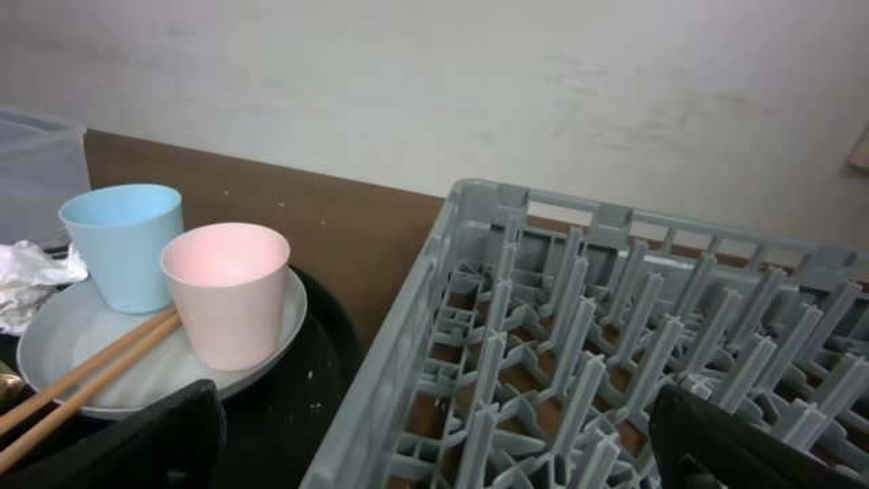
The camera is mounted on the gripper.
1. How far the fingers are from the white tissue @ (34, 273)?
0.369 metres.
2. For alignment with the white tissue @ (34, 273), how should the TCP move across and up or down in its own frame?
Left 0.293 metres and down 0.082 metres.
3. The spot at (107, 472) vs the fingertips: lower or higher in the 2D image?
Lower.
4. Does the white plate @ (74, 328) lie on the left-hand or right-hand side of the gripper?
Left.
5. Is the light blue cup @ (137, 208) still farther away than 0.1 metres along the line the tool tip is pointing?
Yep.
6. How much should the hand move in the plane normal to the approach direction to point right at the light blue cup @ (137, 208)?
Left 0.238 metres and down 0.050 metres.
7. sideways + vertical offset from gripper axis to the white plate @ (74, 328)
Left 0.264 metres and down 0.119 metres.
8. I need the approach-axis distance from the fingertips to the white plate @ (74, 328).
0.193 metres.
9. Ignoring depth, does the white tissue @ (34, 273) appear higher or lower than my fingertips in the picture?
Higher.
